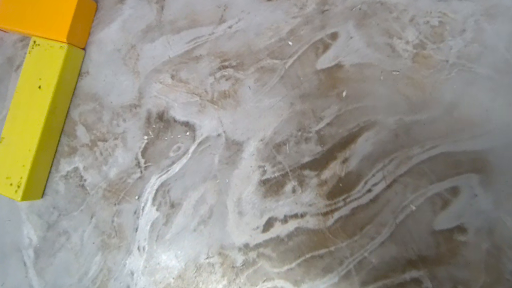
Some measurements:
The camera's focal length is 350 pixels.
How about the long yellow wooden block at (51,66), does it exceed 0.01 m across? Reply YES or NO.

YES

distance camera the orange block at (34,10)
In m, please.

roughly 0.214 m

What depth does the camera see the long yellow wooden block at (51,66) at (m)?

roughly 0.207 m

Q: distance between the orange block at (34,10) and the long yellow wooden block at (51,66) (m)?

roughly 0.038 m

